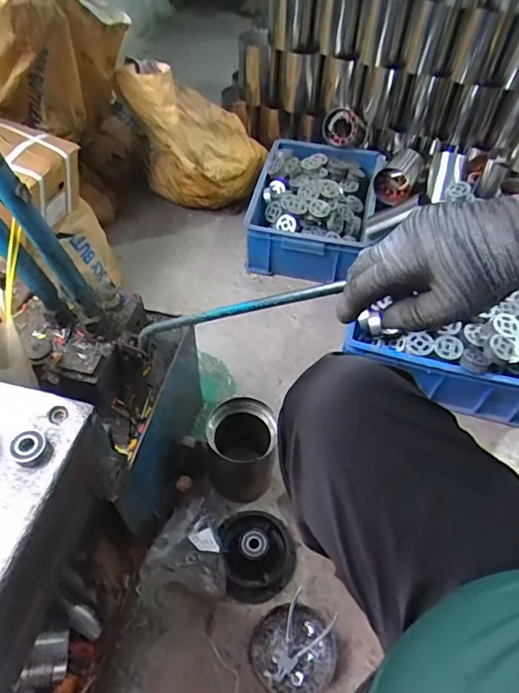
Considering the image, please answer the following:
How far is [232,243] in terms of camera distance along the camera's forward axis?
140.1 centimetres

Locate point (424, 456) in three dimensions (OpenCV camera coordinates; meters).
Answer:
(0.144, 0.096, 0.433)

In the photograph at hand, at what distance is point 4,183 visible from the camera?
1.612 feet

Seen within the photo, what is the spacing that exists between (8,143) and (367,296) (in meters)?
0.90

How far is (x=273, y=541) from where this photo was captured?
86.5 cm

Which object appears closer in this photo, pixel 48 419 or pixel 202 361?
pixel 48 419

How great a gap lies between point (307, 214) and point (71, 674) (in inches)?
40.67

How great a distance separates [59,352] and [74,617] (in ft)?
1.33

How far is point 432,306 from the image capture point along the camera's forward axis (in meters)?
0.35

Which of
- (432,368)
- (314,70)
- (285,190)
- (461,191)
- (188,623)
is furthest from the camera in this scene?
(314,70)

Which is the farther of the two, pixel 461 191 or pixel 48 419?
pixel 461 191

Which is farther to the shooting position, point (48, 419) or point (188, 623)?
point (188, 623)

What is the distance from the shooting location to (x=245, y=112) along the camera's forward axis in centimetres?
155.8

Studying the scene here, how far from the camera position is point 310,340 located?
1133 millimetres

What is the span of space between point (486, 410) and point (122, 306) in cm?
75.2

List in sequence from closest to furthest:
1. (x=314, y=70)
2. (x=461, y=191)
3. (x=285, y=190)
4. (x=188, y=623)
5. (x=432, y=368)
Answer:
(x=188, y=623), (x=432, y=368), (x=461, y=191), (x=285, y=190), (x=314, y=70)

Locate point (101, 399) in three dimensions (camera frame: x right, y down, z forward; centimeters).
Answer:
(-21.2, 7.1, 66.8)

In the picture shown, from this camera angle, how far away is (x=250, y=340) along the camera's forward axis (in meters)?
1.14

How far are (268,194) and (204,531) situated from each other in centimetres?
84.8

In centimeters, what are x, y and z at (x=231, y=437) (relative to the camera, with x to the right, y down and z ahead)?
(-5.3, 17.4, 94.7)

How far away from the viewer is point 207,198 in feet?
4.53

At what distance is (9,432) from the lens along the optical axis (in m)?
0.51

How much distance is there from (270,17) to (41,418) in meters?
1.37
